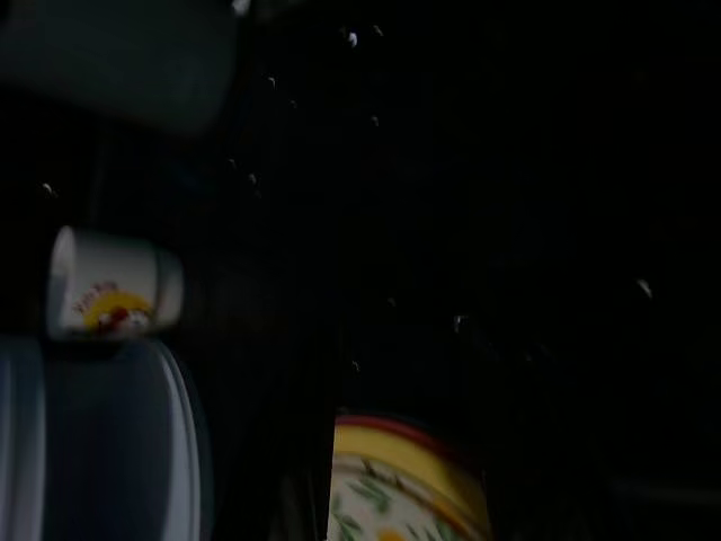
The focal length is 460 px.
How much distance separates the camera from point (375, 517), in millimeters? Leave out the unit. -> 168
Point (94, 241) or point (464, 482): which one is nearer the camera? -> point (464, 482)
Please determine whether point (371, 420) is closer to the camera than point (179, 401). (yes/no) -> Yes
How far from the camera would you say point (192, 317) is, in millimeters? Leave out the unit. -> 324
